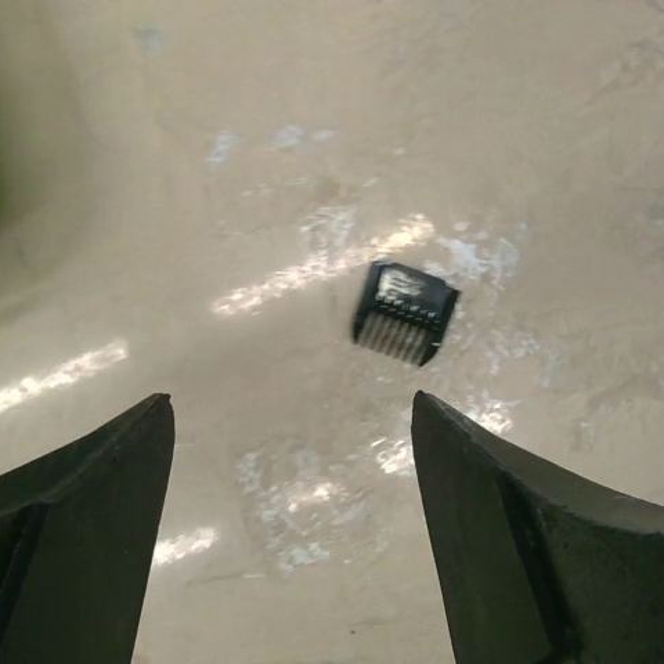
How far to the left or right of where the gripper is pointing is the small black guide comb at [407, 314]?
0.061 m right
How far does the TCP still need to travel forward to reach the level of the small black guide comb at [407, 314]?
around 0.117 m
